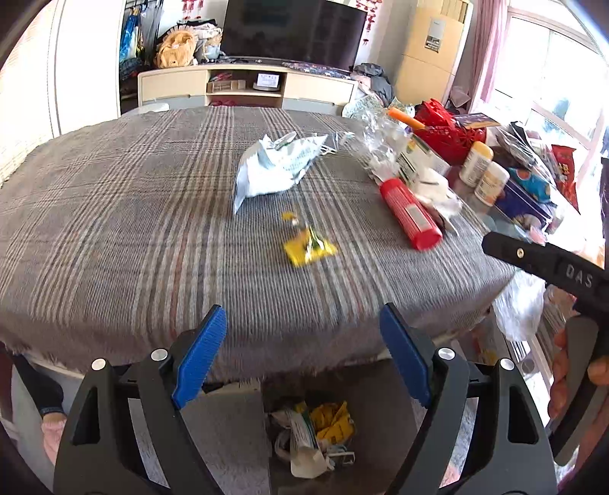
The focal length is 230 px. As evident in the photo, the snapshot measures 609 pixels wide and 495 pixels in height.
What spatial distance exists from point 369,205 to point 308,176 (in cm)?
8.0

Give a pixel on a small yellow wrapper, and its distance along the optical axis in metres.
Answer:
[309, 248], 0.175 metres

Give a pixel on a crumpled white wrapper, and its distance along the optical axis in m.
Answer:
(276, 168), 0.197 m

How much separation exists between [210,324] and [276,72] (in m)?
1.617

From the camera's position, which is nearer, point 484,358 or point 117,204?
point 117,204

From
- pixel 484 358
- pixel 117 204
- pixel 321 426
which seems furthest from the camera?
pixel 484 358

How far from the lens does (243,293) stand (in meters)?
0.148

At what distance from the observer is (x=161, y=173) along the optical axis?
0.755ft

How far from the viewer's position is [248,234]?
187mm

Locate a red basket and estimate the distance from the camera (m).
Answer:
(445, 130), 0.403 m

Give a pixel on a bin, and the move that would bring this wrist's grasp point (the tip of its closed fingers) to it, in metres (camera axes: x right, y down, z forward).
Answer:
(316, 438), offset (0.019, 0.300, 0.176)

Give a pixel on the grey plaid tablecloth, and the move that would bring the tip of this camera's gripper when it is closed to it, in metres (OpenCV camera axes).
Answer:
(133, 213), offset (-0.161, -0.065, 0.046)

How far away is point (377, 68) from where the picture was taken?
1457mm

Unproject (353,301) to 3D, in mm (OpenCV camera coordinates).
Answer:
(34, 39, 160)

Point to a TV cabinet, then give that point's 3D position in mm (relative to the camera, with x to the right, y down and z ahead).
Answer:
[247,88], at (-393, -1076, 1310)

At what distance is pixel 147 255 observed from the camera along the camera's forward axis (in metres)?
0.150

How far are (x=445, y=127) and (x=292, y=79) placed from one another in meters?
1.191

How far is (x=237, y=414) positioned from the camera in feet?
1.186

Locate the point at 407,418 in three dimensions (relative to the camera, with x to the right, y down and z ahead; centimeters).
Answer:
(14.5, 24.6, 24.3)

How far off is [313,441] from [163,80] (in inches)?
69.72

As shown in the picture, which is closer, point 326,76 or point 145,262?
point 145,262

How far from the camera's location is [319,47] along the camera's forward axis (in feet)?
4.391

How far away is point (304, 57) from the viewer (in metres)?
1.391
